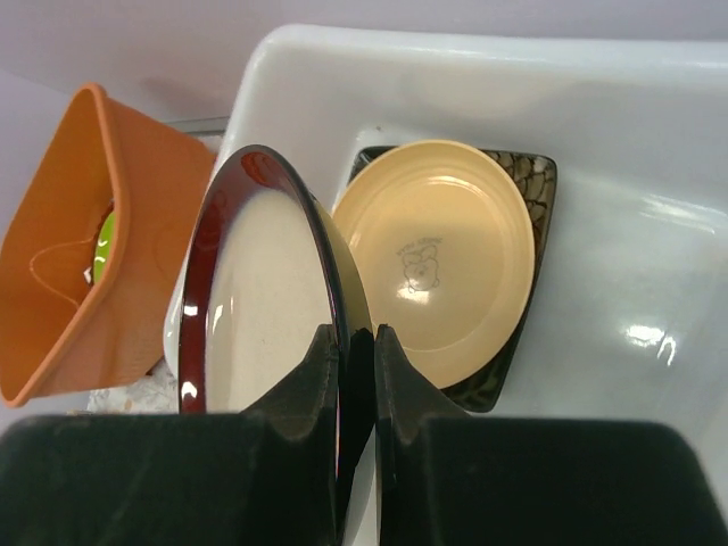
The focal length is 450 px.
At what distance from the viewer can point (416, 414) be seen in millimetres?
77

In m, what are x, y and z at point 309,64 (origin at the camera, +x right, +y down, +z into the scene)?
(-0.043, -0.171, 0.355)

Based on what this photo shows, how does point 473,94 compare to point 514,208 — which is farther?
point 514,208

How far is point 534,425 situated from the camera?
0.034 meters

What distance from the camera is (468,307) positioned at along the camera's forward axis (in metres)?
0.338

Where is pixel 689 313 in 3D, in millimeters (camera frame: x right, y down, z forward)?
(197, 21, 267)

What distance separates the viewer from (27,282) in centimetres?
67.4

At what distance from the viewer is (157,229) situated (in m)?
0.440

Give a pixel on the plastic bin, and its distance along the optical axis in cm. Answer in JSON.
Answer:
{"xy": [455, 46], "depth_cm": 25.1}

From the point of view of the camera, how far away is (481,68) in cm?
24.3

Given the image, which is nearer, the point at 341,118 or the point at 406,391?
the point at 406,391

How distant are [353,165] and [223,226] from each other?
22.4 cm

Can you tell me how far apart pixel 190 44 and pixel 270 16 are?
0.137m

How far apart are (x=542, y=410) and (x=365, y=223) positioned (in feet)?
0.688

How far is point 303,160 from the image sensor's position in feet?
1.392

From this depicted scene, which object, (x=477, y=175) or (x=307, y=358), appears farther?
(x=477, y=175)

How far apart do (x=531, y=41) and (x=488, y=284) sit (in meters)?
0.163

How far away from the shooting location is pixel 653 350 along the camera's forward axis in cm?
27.7
